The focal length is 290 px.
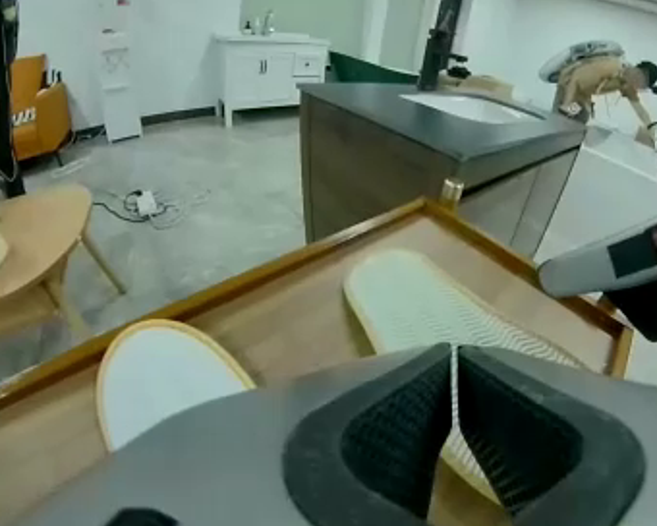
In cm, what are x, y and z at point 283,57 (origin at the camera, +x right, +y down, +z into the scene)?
(-53.1, -175.7, 233.5)

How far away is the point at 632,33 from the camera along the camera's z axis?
1.779 m

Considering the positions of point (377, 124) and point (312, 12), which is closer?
point (377, 124)

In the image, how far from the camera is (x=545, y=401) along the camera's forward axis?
63 millimetres

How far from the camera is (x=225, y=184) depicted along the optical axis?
1.773 m

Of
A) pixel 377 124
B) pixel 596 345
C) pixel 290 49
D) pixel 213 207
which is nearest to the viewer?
pixel 596 345

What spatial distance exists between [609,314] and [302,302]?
0.292 metres

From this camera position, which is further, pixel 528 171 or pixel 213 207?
pixel 213 207

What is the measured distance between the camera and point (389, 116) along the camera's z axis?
433mm

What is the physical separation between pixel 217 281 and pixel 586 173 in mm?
1864

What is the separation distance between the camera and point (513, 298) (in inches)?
9.72

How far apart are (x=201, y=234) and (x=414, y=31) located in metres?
3.798

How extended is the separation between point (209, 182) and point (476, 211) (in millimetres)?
1695

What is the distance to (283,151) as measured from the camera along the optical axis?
7.067 ft

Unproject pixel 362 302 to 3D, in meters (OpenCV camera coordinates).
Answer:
(0.026, 0.033, 0.245)

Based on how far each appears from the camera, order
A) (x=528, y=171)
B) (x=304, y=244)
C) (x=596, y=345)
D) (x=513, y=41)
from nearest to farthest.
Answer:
(x=596, y=345), (x=528, y=171), (x=304, y=244), (x=513, y=41)

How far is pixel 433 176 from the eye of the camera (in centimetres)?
37.4

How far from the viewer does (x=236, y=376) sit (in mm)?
219

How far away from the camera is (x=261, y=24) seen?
7.936ft

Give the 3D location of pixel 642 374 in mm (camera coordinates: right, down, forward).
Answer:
(1119, 521, 687)

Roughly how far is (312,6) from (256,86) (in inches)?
45.52

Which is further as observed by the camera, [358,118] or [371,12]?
[371,12]

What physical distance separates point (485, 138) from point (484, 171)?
2.21 inches
